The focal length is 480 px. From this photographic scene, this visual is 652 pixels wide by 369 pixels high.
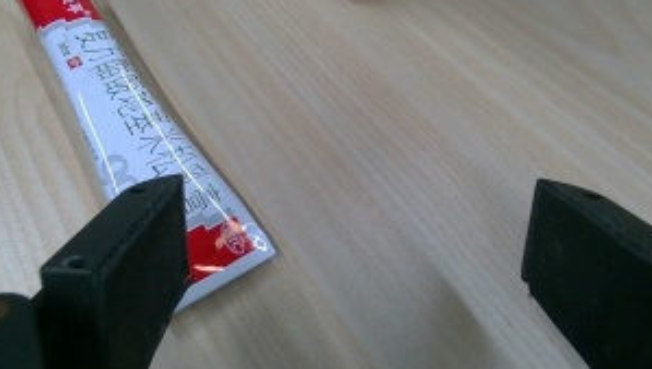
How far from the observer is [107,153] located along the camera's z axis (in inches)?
4.84

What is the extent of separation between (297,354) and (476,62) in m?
0.11

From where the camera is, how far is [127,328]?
6.8 cm

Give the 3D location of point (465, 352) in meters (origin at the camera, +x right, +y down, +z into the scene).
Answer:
(0.034, 0.041, 0.119)

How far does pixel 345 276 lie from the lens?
0.414ft

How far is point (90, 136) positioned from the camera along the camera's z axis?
0.13 m

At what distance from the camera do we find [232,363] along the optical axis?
0.377 feet

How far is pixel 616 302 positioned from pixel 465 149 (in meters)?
0.08

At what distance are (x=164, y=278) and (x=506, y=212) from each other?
0.320 ft

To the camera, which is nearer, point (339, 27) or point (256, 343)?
point (256, 343)

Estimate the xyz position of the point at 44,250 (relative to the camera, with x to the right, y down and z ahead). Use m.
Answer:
(-0.075, 0.018, 0.124)

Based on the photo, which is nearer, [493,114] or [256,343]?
[256,343]

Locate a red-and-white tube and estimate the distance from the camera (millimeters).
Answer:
(129, 118), 127 millimeters

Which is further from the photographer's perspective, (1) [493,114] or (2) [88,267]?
(1) [493,114]

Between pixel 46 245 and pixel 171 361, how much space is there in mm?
47

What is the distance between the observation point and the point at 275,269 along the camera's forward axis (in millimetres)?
126

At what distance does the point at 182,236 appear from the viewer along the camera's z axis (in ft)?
0.29

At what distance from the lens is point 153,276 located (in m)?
0.08
